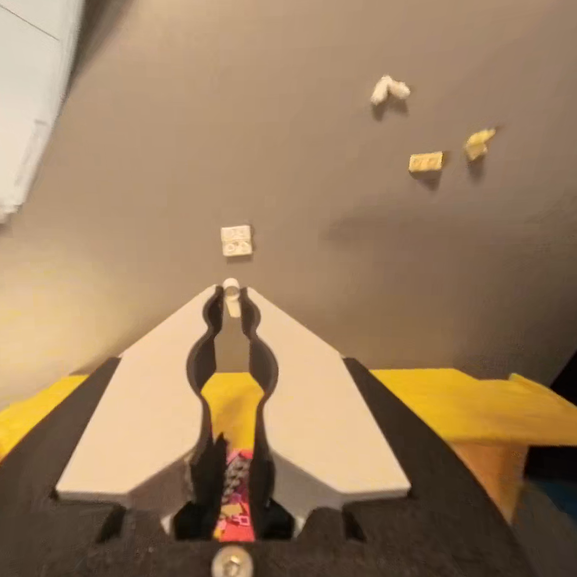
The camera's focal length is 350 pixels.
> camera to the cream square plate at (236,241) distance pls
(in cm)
I'd say 21.8 cm.
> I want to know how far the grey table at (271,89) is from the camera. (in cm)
Looks like 21.3 cm.
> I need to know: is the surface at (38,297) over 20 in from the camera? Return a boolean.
false
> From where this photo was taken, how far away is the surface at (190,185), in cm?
21.3 cm from the camera.
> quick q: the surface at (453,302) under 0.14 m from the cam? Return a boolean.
false
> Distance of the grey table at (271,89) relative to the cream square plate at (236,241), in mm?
They're about 85 mm apart.
